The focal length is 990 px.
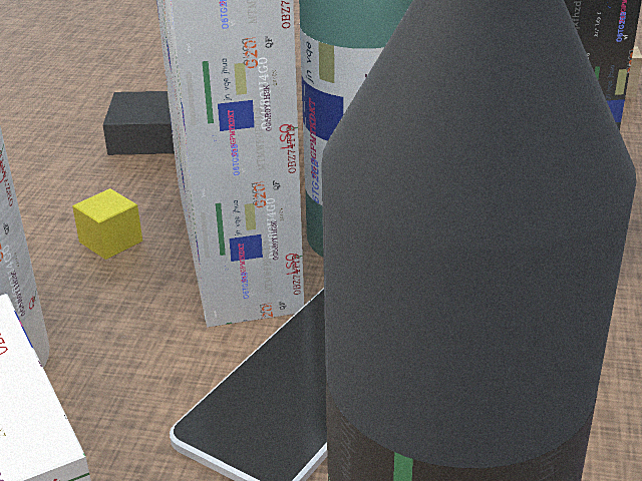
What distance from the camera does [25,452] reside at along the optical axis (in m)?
0.403

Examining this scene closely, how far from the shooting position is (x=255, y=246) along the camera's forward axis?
1.841 ft

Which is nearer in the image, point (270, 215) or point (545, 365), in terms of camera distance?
point (545, 365)

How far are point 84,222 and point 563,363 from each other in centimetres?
43.6

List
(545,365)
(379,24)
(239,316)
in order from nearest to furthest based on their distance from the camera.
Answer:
(545,365) < (379,24) < (239,316)

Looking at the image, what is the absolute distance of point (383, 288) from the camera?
260 mm

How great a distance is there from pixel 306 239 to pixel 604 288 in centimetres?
40.4

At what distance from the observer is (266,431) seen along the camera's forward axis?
503 mm

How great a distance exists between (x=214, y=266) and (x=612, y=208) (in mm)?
340

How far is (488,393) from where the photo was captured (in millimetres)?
268

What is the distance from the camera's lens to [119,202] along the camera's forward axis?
0.648 metres

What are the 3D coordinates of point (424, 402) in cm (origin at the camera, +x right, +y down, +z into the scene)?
(2.9, 4.5, 27.4)

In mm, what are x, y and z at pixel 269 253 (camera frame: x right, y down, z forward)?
(-30, 7, 566)

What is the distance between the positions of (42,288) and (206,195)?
15.1cm

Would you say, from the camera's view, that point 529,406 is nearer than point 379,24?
Yes

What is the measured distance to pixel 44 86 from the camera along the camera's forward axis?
34.08 inches

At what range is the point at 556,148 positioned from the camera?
241 mm

